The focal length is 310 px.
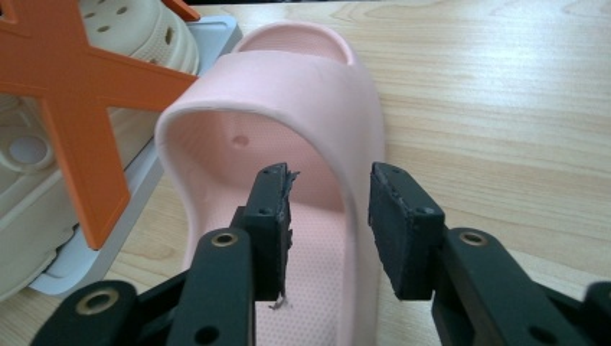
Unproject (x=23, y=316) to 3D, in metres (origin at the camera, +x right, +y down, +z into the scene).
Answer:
(-0.174, 0.089, 0.193)

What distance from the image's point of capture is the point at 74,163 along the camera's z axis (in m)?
0.167

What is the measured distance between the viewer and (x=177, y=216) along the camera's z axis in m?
0.203

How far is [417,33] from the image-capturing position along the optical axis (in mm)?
233

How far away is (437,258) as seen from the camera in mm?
72

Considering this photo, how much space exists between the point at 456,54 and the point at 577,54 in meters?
0.066

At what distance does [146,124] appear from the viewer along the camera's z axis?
0.226 m

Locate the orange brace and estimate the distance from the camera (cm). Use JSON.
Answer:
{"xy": [79, 108], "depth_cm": 16.7}

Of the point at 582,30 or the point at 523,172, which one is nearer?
the point at 523,172

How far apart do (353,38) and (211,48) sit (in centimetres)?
12.6

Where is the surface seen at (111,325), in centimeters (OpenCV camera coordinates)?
(-3.1, 2.4, 5.0)

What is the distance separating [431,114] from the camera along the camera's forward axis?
0.632 feet

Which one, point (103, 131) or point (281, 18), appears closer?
point (103, 131)

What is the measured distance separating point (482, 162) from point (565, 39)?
106 mm

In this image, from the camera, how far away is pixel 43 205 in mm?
182

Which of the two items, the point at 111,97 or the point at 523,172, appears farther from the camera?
the point at 111,97

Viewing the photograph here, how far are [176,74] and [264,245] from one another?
194 millimetres

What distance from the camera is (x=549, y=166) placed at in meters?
0.158
